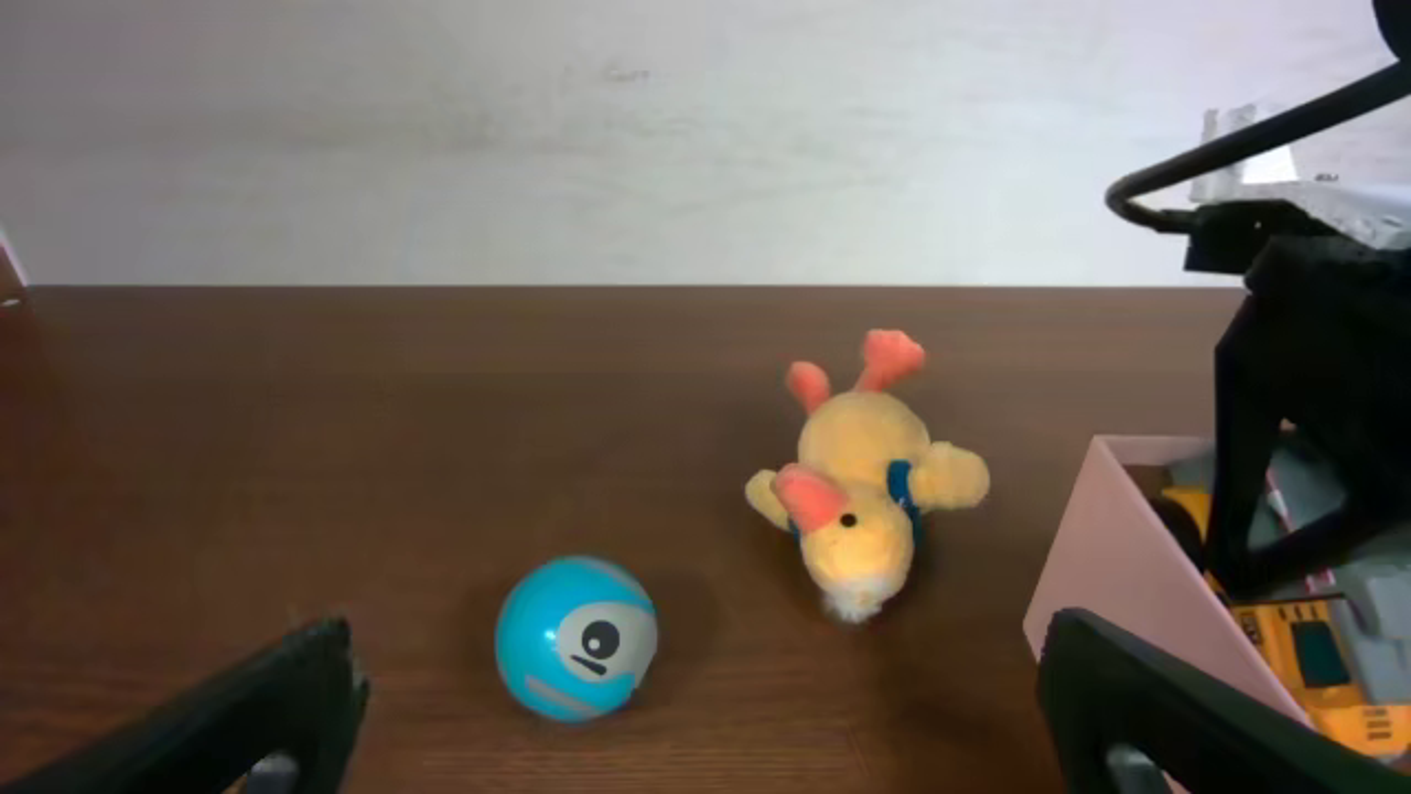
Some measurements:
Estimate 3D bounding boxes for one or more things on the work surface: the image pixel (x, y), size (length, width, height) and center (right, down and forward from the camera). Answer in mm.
1. blue ball: [576, 638]; [53, 39, 58]; [-45, 96, 258] mm

